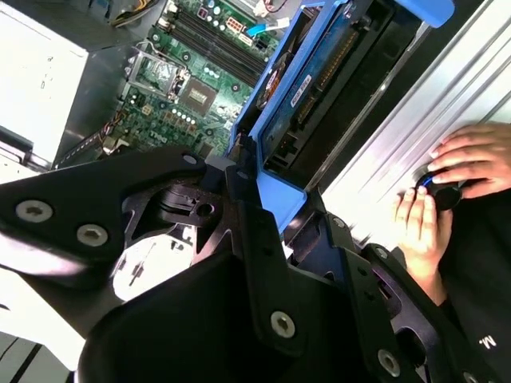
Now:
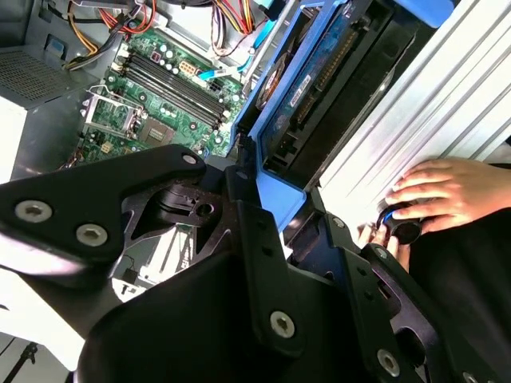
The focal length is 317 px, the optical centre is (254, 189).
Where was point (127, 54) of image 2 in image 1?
[175, 9]
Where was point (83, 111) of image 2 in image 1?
[128, 69]
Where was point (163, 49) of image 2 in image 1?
[210, 4]
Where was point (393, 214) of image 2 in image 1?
[432, 179]
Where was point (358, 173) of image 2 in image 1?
[396, 139]
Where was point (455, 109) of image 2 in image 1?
[500, 71]
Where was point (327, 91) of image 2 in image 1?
moved
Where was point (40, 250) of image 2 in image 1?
on the gripper
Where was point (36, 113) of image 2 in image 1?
[94, 58]
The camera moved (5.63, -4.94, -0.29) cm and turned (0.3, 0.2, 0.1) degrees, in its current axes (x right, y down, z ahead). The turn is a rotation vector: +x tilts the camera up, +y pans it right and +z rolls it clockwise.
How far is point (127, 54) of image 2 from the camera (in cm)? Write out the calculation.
Match in image 1: (175, 9)
Lens distortion: small
Corrected for the turn = (175, 9) rotated by (-0.3, -0.2, -0.1) degrees = (174, 11)
Shift in x = 174 - 127 = 47 px
Pixels from centre = 174 - 254 = -80 px
Depth = (focal length × move right - pixels from centre × move ahead) / shift = (317 × 5.63 - (-80) × (-0.29)) / 47 = (1784.71 - 23.2) / 47 = 1761.51 / 47 = 37.5 cm
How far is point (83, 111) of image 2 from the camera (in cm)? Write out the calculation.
Match in image 1: (128, 69)
Lens distortion: small
Corrected for the turn = (128, 69) rotated by (-0.3, -0.2, -0.1) degrees = (127, 71)
Shift in x = 127 - 83 = 44 px
Pixels from centre = 127 - 254 = -127 px
Depth = (focal length × move right - pixels from centre × move ahead) / shift = (317 × 5.63 - (-127) × (-0.29)) / 44 = (1784.71 - 36.83) / 44 = 1747.88 / 44 = 39.7 cm
